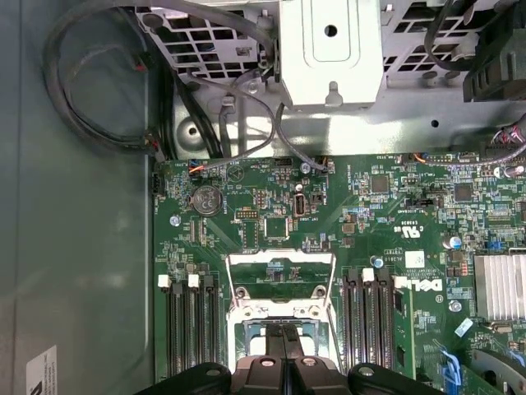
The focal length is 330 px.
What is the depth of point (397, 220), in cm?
22.8
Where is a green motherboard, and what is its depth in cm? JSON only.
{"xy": [358, 251], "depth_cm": 22.8}
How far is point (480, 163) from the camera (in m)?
0.225
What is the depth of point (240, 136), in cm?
25.2
